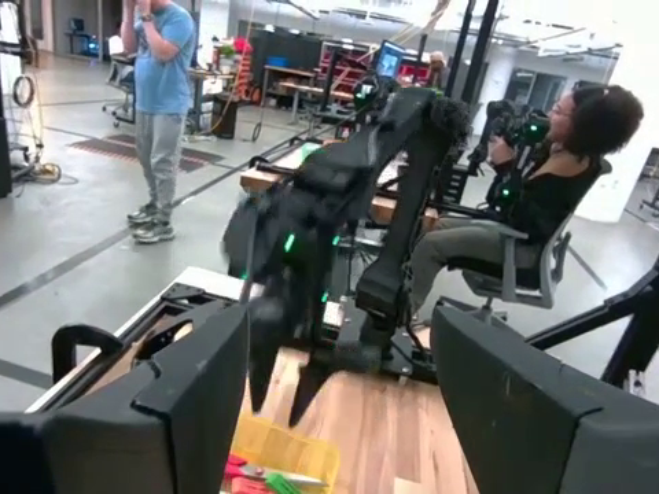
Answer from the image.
(1) From where this photo was taken, how far away is the spot at pixel (114, 210)? Answer in a sentence.
Solution: The depth is 3.41 metres.
(2) Need to know how much deeper the spot at pixel (212, 191) is than the spot at pixel (114, 406). Tell me briefly.
Solution: Roughly 4.17 metres.
(3) What is the distance between the camera and the spot at pixel (538, 55)? Answer in a sentence.
Solution: The depth is 4.82 metres.
(4) Tell me how far into the scene the spot at pixel (600, 342) sits, measured from the camera. Tell me briefly.
Solution: Looks like 2.65 metres.
(5) How much farther off is the spot at pixel (117, 192) than the spot at pixel (445, 257)? Tell me briefly.
Solution: Approximately 1.81 metres.
